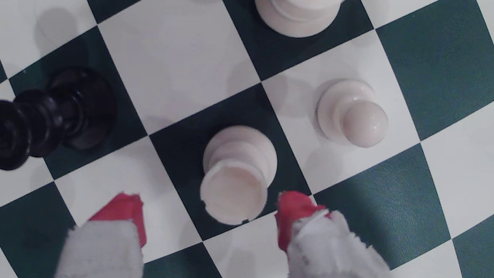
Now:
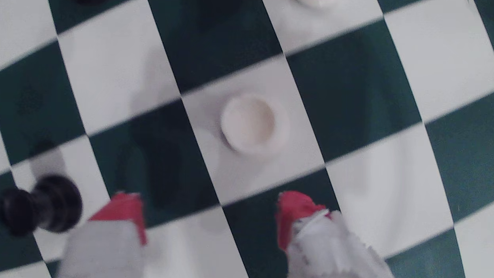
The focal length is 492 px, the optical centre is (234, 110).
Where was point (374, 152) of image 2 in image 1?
[406, 271]
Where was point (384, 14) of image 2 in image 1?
[421, 139]
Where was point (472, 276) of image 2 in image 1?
out of view
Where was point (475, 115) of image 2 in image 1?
out of view
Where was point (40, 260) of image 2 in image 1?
out of view
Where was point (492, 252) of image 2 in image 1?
out of view
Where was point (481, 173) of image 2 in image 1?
out of view
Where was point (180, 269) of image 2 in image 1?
out of view
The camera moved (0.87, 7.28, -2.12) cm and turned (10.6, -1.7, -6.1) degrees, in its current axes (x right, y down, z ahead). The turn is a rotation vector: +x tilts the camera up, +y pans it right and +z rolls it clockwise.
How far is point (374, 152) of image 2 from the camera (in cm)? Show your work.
Same point in image 1: (406, 271)
Lens distortion: too large to triangulate
Depth by eye ≈ 15.4 cm
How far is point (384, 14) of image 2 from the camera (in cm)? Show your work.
Same point in image 1: (421, 139)
Lens distortion: too large to triangulate
Depth by eye ≈ 15.5 cm
